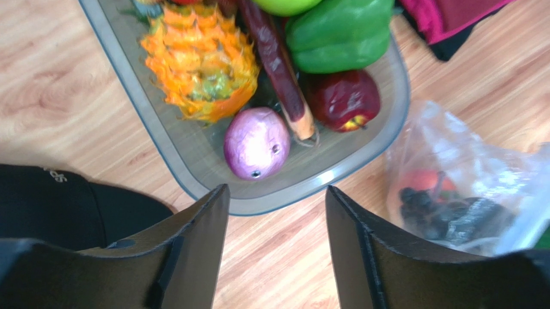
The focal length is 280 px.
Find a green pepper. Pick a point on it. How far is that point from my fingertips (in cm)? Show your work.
Where the fingertips would meet: at (277, 192), depth ≈ 14.9 cm
Green pepper: at (338, 34), depth ≈ 22.6 cm
Ahead = object depth - fingertip depth = 22.6 - 14.9 = 7.7 cm
Right of the fingertips ≈ 4.9 cm
Down from the fingertips ≈ -11.8 cm
Distance = √(ahead² + right² + down²) = √(7.7² + 4.9² + (-11.8)²) = 14.9 cm
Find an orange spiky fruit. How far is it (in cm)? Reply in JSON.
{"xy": [201, 58], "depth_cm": 22.6}
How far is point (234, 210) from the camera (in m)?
0.258
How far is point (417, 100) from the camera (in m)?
0.367
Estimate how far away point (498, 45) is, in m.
0.381
